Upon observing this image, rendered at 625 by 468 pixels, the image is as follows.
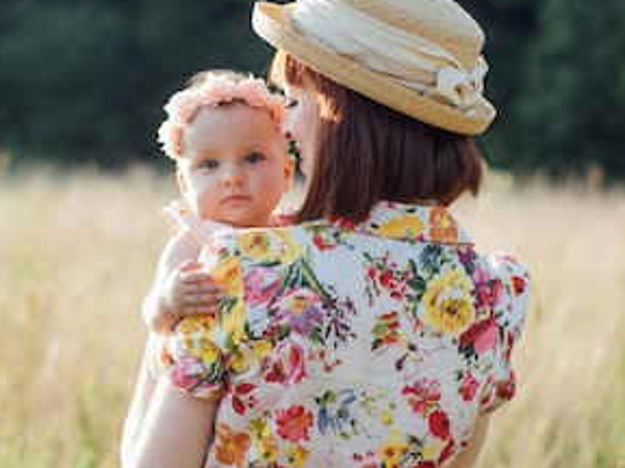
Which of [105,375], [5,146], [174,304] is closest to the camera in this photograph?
[174,304]

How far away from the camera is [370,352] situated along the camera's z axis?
69.1 inches

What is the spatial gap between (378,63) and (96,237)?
7.37 metres

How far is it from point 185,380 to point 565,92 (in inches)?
889

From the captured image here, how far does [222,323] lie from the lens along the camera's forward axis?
1.68 metres

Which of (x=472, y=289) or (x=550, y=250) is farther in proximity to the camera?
(x=550, y=250)

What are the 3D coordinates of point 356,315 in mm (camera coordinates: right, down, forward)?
(55, 101, 1741)

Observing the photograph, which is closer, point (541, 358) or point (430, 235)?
point (430, 235)

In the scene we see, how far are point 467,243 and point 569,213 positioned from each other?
868 centimetres

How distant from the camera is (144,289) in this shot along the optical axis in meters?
6.82

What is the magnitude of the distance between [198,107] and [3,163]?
7660 millimetres

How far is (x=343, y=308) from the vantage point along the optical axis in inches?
68.2

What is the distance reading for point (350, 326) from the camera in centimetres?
174

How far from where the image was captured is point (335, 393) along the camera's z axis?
1.76 m

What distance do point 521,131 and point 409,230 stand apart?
23.7m

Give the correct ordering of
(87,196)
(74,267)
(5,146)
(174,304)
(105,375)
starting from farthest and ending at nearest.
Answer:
(5,146)
(87,196)
(74,267)
(105,375)
(174,304)

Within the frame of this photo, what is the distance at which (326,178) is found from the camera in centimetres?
175

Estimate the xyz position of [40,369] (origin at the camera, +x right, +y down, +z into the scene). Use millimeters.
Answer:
(-936, 466, 4765)

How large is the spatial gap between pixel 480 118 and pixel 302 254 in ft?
0.94

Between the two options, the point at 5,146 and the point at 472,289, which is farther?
the point at 5,146

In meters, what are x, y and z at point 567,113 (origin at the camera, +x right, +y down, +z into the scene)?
(4.28, -2.02, 23.74)

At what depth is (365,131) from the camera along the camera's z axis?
5.79 ft

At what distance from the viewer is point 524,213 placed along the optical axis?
10.3m
